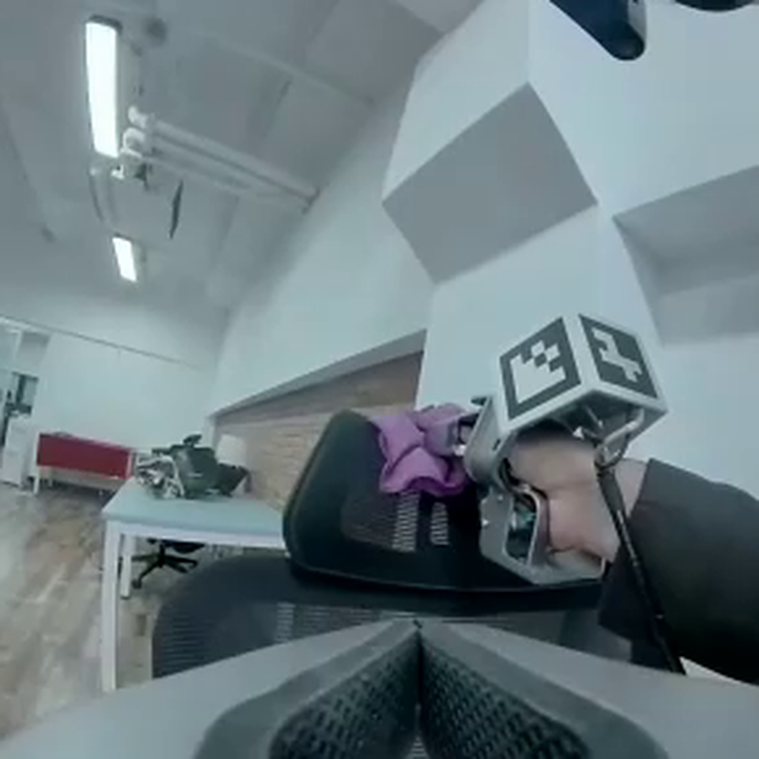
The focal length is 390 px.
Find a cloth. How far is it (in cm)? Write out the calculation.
Position in the image: (417, 438)
Edge pixels: (419, 413), (425, 494)
Apparent span = √((425 - 419)² + (494 - 413)²) = 81 px
Real span ≈ 7.6 cm
Distance = focal length · real span / apparent span = 390 · 7.6 / 81 = 36.6 cm
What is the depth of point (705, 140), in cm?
40.5
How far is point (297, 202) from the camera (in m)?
2.562
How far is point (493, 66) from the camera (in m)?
0.533
